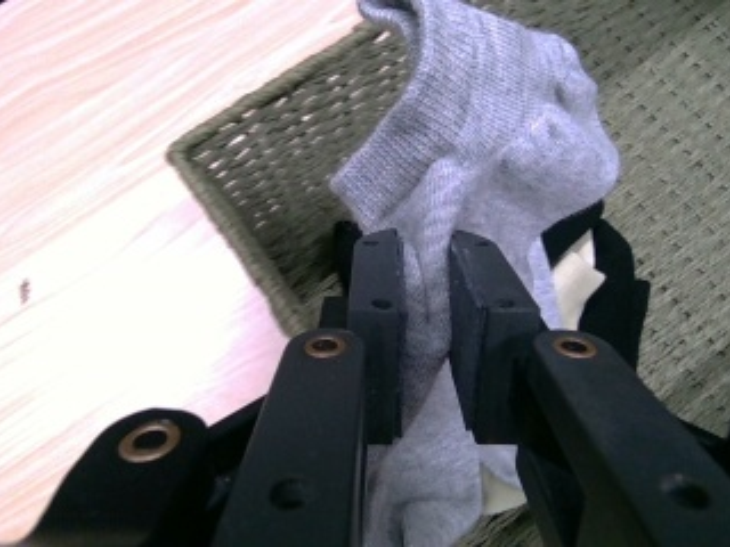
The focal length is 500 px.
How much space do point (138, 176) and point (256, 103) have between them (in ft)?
0.548

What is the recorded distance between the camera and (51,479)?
0.288 metres

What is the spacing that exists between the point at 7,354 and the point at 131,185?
0.127m

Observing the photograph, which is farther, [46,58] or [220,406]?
[46,58]

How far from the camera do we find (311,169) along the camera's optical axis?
0.273m

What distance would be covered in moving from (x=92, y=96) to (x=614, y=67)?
0.364m

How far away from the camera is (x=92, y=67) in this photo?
1.195 ft

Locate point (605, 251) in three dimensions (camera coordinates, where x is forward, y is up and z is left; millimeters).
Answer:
(268, 12, -133)

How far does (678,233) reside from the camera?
0.955 ft

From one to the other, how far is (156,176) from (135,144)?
1.18 inches

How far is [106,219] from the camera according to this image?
0.330m

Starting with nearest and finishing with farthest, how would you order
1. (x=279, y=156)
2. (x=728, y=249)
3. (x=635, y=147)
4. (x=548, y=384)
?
(x=548, y=384) → (x=279, y=156) → (x=728, y=249) → (x=635, y=147)

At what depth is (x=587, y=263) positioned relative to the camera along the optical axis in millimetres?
263

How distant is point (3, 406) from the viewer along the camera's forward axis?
301 mm

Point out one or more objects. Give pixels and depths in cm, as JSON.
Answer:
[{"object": "grey sock", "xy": [498, 137], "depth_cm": 11.1}]

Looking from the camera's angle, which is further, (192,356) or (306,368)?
(192,356)

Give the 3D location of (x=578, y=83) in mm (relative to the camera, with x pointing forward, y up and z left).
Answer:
(131, 51, -58)

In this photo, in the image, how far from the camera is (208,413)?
0.953 feet
